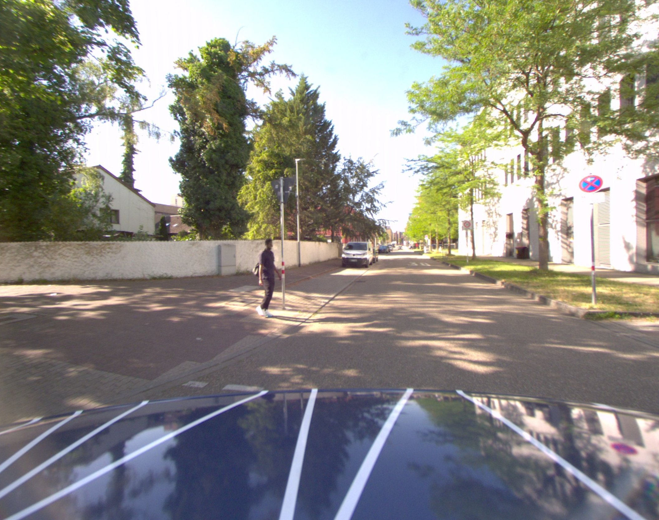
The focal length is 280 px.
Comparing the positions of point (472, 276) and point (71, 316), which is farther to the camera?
point (472, 276)

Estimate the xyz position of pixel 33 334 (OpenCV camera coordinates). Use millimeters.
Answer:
(-5496, 1384, 5028)

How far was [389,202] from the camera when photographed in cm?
3066

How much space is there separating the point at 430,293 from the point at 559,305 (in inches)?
134

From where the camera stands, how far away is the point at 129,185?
29.1 metres

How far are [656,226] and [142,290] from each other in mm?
21481

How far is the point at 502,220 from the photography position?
29886 mm

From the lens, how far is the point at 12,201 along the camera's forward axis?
10.5 metres

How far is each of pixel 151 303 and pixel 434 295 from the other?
8670 millimetres

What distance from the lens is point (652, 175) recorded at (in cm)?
1243

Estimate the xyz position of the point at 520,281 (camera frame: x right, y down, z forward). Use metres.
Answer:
(7.38, 0.81, 11.38)

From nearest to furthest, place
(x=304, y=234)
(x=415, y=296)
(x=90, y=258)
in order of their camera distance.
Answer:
(x=415, y=296)
(x=90, y=258)
(x=304, y=234)

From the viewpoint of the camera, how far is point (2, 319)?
5.96m

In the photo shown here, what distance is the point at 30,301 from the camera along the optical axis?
25.0 feet

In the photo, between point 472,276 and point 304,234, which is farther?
point 304,234

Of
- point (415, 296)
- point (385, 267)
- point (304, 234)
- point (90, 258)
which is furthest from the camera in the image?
point (304, 234)

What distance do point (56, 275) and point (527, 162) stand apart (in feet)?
58.9

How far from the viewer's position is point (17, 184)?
10086 mm

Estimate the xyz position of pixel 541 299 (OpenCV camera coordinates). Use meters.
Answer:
(5.97, 1.10, 8.32)

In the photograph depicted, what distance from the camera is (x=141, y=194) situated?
3009cm

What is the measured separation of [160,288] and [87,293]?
2.08m

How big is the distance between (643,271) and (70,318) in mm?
20758

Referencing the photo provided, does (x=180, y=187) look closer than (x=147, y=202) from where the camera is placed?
Yes
